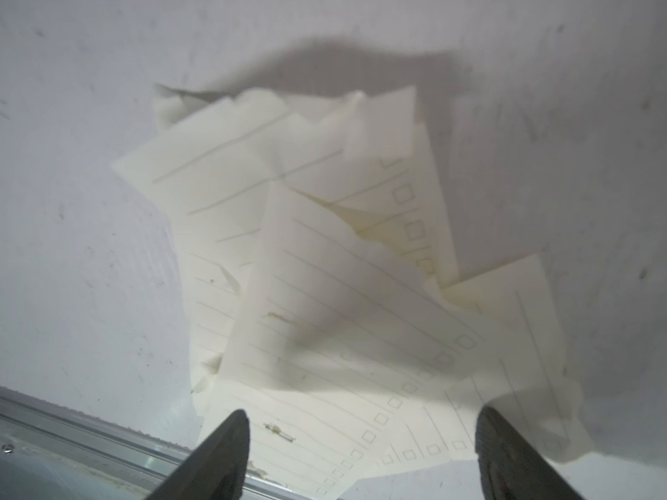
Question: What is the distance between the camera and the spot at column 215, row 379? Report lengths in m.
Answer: The range from the camera to the spot at column 215, row 379 is 0.111 m.

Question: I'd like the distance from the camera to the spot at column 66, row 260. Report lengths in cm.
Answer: Relative to the camera, the spot at column 66, row 260 sits at a depth of 12.2 cm.

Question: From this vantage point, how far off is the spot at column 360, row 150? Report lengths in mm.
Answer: The camera sees the spot at column 360, row 150 at a depth of 65 mm.

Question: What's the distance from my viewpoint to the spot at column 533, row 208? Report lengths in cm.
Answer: The spot at column 533, row 208 lies at roughly 6.3 cm from the camera.

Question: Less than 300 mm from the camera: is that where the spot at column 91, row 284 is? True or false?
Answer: True.

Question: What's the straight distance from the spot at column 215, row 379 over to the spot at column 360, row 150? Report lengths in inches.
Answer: The Euclidean distance from the spot at column 215, row 379 to the spot at column 360, row 150 measures 3.8 in.

